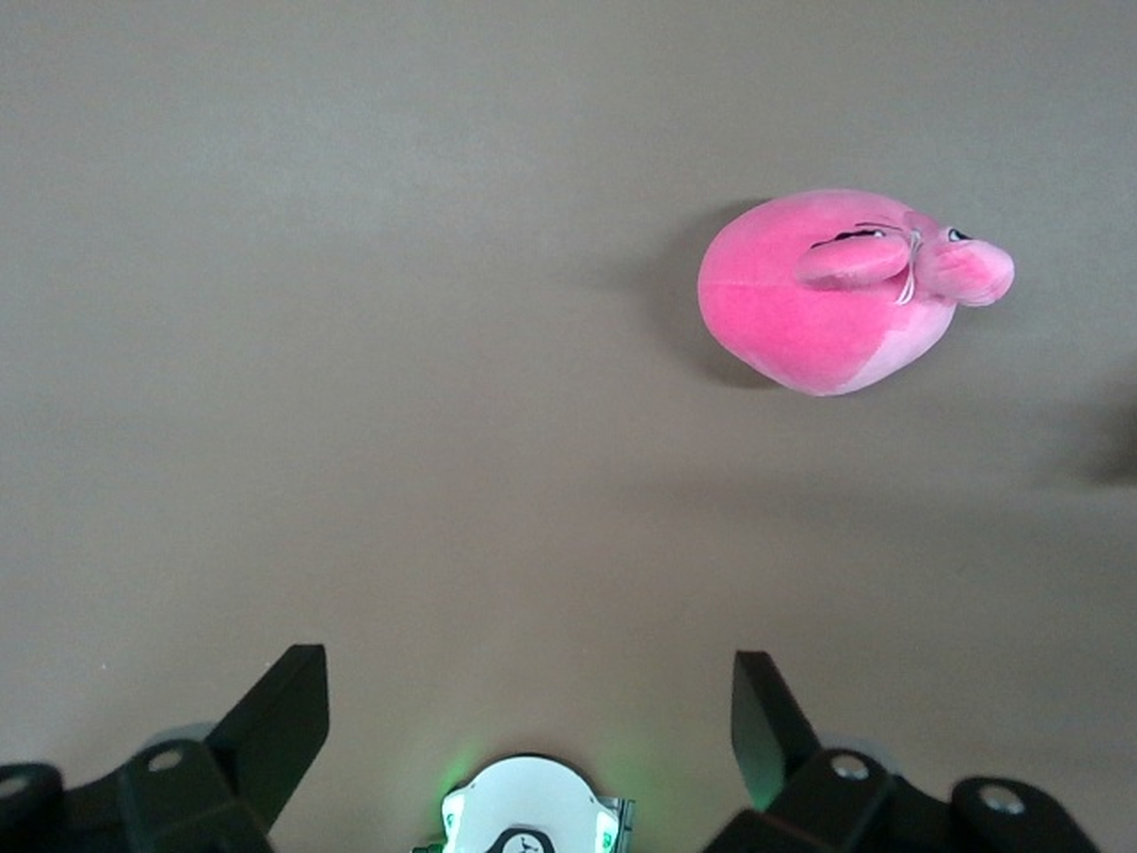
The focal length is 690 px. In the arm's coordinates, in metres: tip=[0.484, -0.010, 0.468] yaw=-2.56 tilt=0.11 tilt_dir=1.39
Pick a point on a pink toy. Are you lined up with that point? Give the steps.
Pink toy: pixel (830, 285)
Going straight down, the gripper lands at: (601, 418)
Gap right in the image: about 0.151 m
Gap up in the image: about 0.106 m
Image right, in the arm's axes = (cos(yaw), sin(yaw)) = (cos(-2.56), sin(-2.56)) = (-0.836, -0.549)
Image up, in the arm's axes = (-sin(yaw), cos(yaw)) = (0.549, -0.836)
Move = gap right * image right + gap up * image up = 0.151 * (-0.836, -0.549) + 0.106 * (0.549, -0.836) = (-0.068, -0.172) m
Goal = tip + move = (0.484, -0.010) + (-0.068, -0.172) = (0.416, -0.182) m
Length of the move = sqrt((-0.068)^2 + (-0.172)^2) = 0.185 m
Lined up (within 0.02 m)? 0.185 >= 0.02, so no
